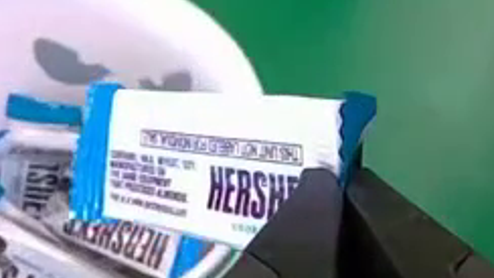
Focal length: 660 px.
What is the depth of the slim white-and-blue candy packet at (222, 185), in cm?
12.7
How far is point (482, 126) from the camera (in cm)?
39.8
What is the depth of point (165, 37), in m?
0.282
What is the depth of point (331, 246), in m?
0.076
